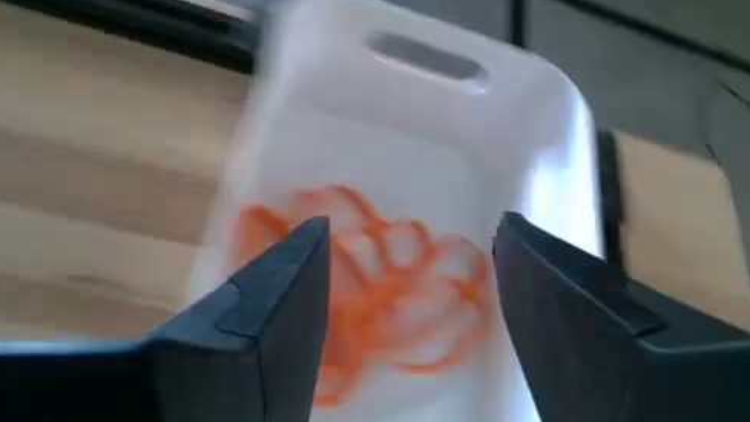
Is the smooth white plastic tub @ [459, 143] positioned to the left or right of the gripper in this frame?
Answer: Right, no doubt.
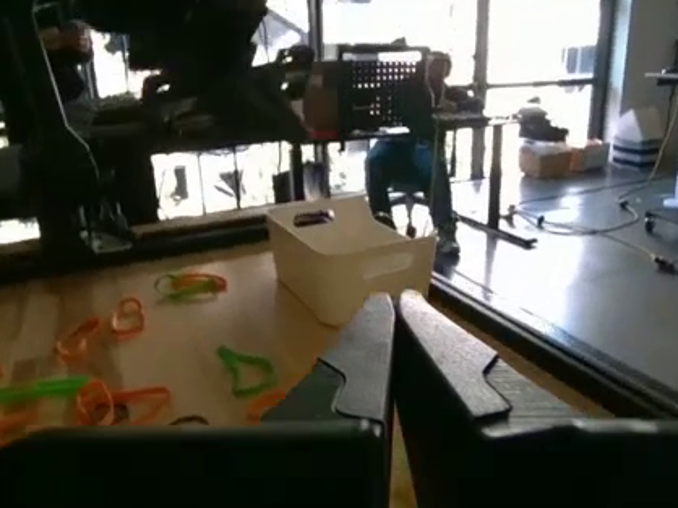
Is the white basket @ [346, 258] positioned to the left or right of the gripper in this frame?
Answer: Left, no doubt.
